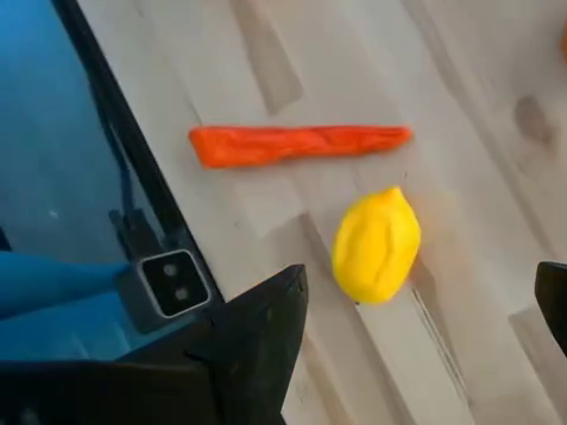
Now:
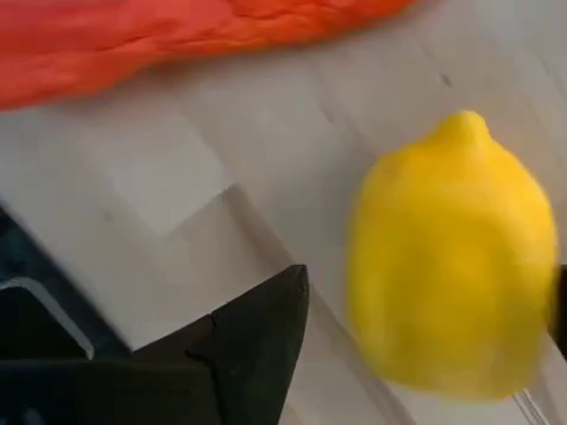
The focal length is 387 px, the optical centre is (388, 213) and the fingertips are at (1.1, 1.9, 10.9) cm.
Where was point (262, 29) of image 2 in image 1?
[335, 149]
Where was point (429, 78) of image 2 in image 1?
[399, 173]
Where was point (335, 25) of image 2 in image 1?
[365, 150]
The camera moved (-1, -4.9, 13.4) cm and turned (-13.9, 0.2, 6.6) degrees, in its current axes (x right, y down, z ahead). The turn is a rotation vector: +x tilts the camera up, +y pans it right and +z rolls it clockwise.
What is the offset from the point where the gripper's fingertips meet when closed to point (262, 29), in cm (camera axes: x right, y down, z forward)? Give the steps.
Same point in image 1: (335, 149)
Lens distortion: small
Without the rotation = (335, 149) rotated by (13.9, -0.2, -6.6) degrees = (317, 54)
Disparity in x = 317 - 262 = 55 px
Pixels from centre = 317 - 388 = -71 px
Depth = (focal length * move right - pixels from centre * move ahead) / disparity = (387 * (-1) - (-71) * 13.4) / 55 = (-387 - (-951.4)) / 55 = 564.4 / 55 = 10.3 cm
Right of the camera = (x - centre x) * depth / focal length = (262 - 388) * 10.3 / 387 = -3.4 cm
Down from the camera = (y - centre y) * depth / focal length = (29 - 213) * 10.3 / 387 = -4.9 cm
Offset = (right, down, depth) - fingertips = (-3.4, -4.9, 10.3) - (1.1, 1.9, 10.9) = (-4.5, -6.8, -0.6) cm
Would the fingertips close on that exact spot? no
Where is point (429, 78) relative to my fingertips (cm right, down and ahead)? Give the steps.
Same point in image 1: (399, 173)
Lens distortion: small
Without the rotation = (399, 173) rotated by (13.9, -0.2, -6.6) degrees = (388, 73)
Disparity in x = 388 - 429 = -41 px
Pixels from centre = 388 - 388 = 0 px
Depth = (focal length * move right - pixels from centre * move ahead) / disparity = (387 * (-1) - 0 * 13.4) / (-41) = (-387 - 0) / (-41) = -387 / (-41) = 9.4 cm
Right of the camera = (x - centre x) * depth / focal length = (429 - 388) * 9.4 / 387 = 1.0 cm
Down from the camera = (y - centre y) * depth / focal length = (78 - 213) * 9.4 / 387 = -3.3 cm
Offset = (right, down, depth) - fingertips = (1.0, -3.3, 9.4) - (1.1, 1.9, 10.9) = (-0.1, -5.2, -1.5) cm
Would the fingertips close on that exact spot? no
